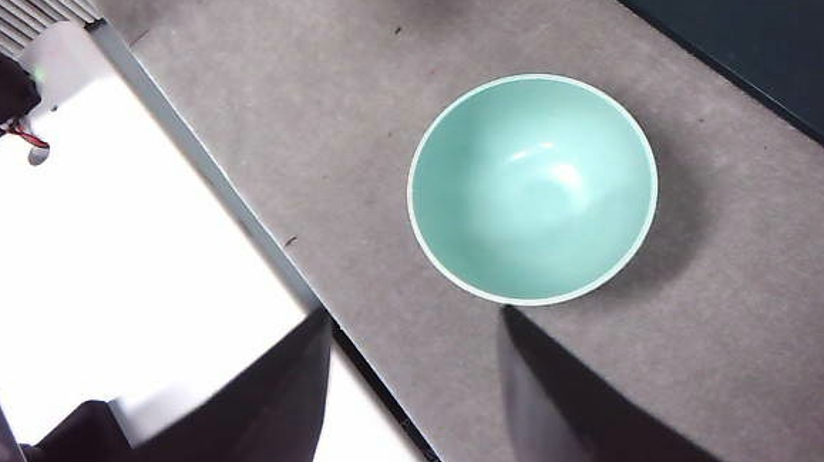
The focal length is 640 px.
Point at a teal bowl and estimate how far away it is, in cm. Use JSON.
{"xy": [531, 191], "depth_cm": 36.7}
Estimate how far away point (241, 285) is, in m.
0.40
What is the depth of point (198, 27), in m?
0.49
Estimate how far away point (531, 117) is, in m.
0.36
